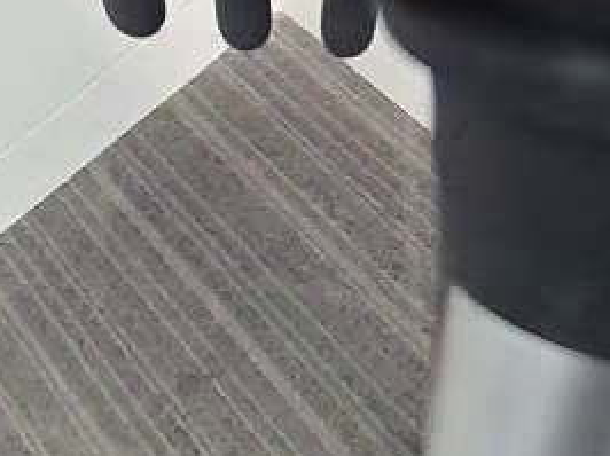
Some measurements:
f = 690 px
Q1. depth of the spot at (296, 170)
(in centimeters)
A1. 64.7 centimeters

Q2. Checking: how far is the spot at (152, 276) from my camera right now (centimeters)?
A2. 63.2 centimeters

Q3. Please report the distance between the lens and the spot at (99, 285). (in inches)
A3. 25.1 inches

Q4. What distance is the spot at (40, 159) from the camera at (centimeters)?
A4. 69.9 centimeters

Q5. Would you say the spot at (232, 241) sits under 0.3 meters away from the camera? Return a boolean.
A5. false

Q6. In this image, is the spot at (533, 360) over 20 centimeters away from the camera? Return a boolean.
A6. false

